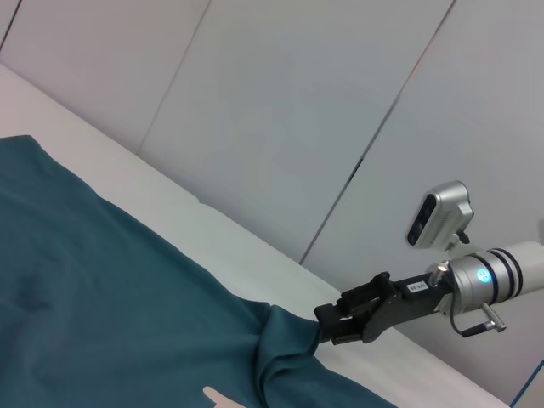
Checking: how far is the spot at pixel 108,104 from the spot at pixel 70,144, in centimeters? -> The spot at pixel 108,104 and the spot at pixel 70,144 sit about 23.4 cm from each other.
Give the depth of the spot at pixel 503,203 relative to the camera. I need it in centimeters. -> From where the picture was taken, the spot at pixel 503,203 is about 78.9 cm away.
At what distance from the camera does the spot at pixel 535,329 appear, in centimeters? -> The depth of the spot at pixel 535,329 is 78.2 cm.
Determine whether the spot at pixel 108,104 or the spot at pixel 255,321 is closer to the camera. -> Between the spot at pixel 108,104 and the spot at pixel 255,321, the lens is nearest to the spot at pixel 255,321.
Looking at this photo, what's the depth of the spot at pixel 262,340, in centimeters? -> From where the picture was taken, the spot at pixel 262,340 is about 48.2 cm away.
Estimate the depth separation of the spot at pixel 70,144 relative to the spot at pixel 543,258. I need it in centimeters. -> Along the optical axis, the spot at pixel 70,144 is offset behind the spot at pixel 543,258 by 30.3 cm.
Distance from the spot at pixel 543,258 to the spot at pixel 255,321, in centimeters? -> The spot at pixel 543,258 lies at a distance from the spot at pixel 255,321 of about 29.2 cm.
